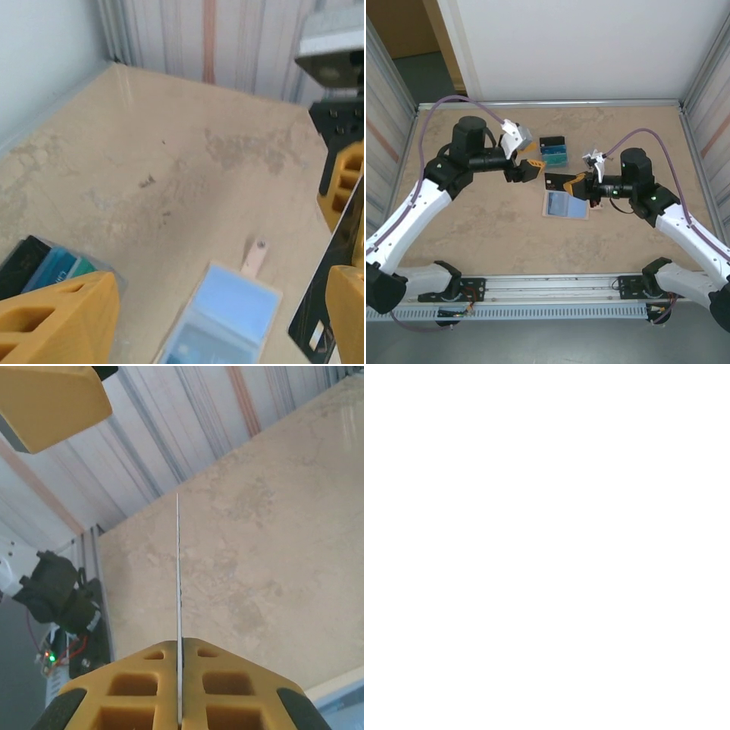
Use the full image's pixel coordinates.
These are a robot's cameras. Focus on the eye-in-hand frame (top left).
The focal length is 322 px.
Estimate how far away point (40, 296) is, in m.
0.075
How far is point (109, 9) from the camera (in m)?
0.769
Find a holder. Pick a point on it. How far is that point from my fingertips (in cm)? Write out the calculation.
Where the fingertips would meet: at (218, 281), depth ≈ 9.4 cm
Holder: at (219, 320), depth ≈ 38.6 cm
Forward = object depth - fingertip depth = 38.6 - 9.4 = 29.2 cm
Right of the fingertips ≈ 0.4 cm
Down from the fingertips ≈ 15.3 cm
Distance = √(forward² + right² + down²) = √(29.2² + 0.4² + 15.3²) = 33.0 cm
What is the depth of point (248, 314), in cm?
39.2
